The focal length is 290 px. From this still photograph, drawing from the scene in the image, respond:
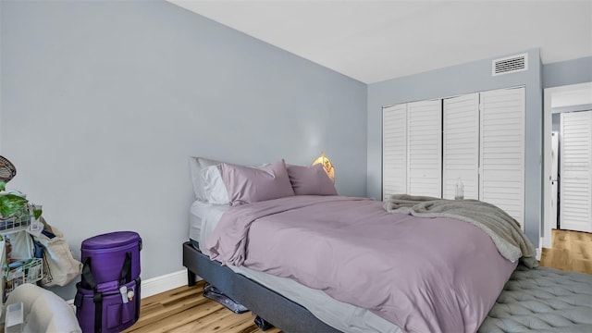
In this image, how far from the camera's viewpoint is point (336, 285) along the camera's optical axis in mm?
1311

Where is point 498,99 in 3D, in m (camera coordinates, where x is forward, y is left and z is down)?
(3.71, -2.57, -0.85)

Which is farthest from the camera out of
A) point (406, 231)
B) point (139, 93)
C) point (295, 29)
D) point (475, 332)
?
point (295, 29)

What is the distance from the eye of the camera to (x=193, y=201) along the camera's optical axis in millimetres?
2635

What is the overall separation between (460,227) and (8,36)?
2.90 metres

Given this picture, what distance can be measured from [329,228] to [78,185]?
1.76 m

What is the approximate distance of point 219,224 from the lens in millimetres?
2076

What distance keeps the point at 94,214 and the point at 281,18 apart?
2257mm

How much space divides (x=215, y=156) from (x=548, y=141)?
412cm

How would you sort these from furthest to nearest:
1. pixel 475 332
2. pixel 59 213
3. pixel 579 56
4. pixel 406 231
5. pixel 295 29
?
pixel 579 56 > pixel 295 29 > pixel 59 213 > pixel 406 231 > pixel 475 332

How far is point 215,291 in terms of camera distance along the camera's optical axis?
2.33 metres

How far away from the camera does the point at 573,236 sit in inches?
176

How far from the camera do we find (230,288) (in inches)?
78.6

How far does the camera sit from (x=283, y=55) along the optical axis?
3438 mm

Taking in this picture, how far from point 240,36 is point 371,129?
2.72m

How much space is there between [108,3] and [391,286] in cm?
262

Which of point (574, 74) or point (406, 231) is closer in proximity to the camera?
point (406, 231)

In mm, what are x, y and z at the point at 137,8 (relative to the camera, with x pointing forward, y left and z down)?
(2287, 1245, -1238)

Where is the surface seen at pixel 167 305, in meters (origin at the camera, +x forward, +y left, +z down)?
(2.20, 0.97, 1.05)

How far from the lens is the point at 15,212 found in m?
1.30

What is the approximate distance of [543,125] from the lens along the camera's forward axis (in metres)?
3.74

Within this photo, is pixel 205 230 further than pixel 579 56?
No
